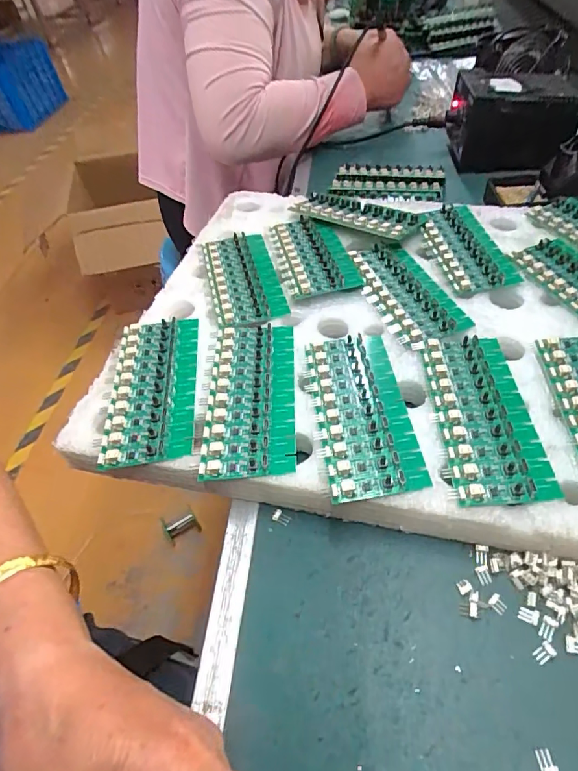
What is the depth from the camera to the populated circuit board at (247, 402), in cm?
33.5
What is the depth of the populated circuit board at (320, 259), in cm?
44.1
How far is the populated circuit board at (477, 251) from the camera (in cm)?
44.2
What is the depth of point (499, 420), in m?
0.308
